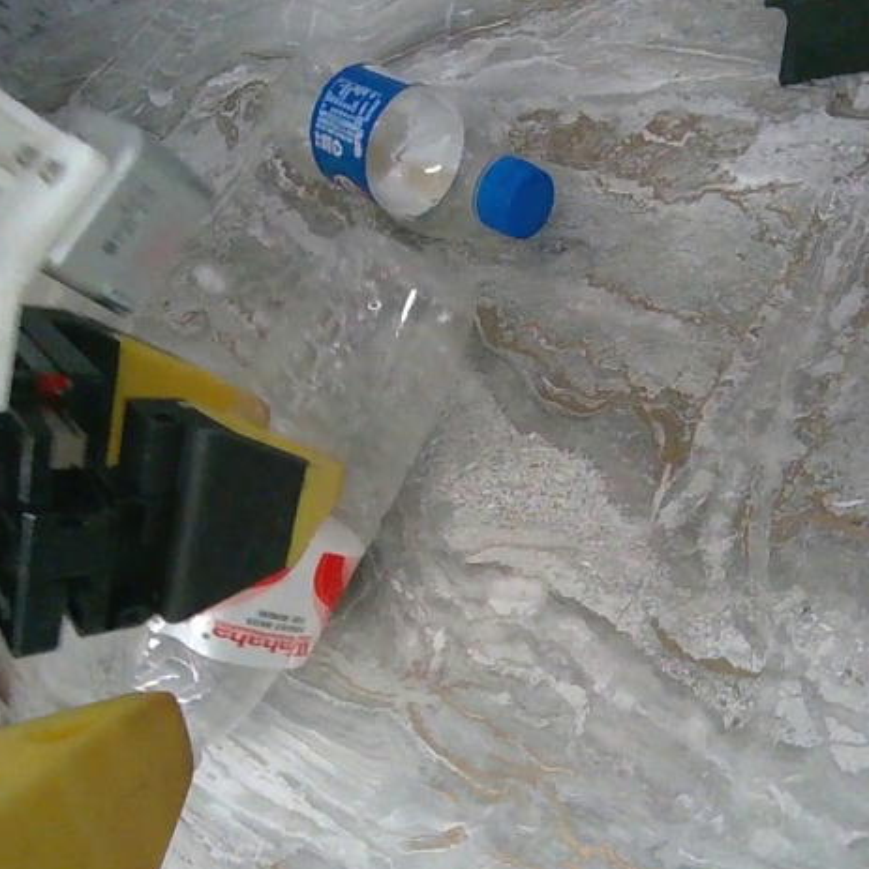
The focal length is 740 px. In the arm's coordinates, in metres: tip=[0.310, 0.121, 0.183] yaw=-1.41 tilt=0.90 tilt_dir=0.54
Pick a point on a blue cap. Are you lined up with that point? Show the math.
Blue cap: at (513, 198)
Going straight down, the gripper lands at: (765, 726)
Error right in the picture ~ -0.066 m
Error up in the picture ~ 0.196 m
Picture right, in the arm's axes = (cos(yaw), sin(yaw)) = (cos(-1.41), sin(-1.41)) = (0.160, -0.987)
Picture up, in the arm's axes = (-sin(yaw), cos(yaw)) = (0.987, 0.160)
Move = error right * picture right + error up * picture up = -0.066 * (0.160, -0.987) + 0.196 * (0.987, 0.160) = (0.183, 0.097) m
Goal = tip + move = (0.310, 0.121) + (0.183, 0.097) = (0.493, 0.218) m
Length of the move = sqrt(0.183**2 + 0.097**2) = 0.207 m
Lined up (within 0.02 m)? 0.207 >= 0.02, so no
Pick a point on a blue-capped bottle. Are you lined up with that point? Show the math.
Blue-capped bottle: at (421, 147)
Going straight down, the gripper lands at: (765, 726)
Error right in the picture ~ -0.105 m
Error up in the picture ~ 0.230 m
Picture right, in the arm's axes = (cos(yaw), sin(yaw)) = (cos(-1.41), sin(-1.41)) = (0.160, -0.987)
Picture up, in the arm's axes = (-sin(yaw), cos(yaw)) = (0.987, 0.160)
Move = error right * picture right + error up * picture up = -0.105 * (0.160, -0.987) + 0.230 * (0.987, 0.160) = (0.210, 0.140) m
Goal = tip + move = (0.310, 0.121) + (0.210, 0.140) = (0.520, 0.261) m
Length of the move = sqrt(0.210**2 + 0.140**2) = 0.252 m
Lined up (within 0.02 m)? 0.252 >= 0.02, so no
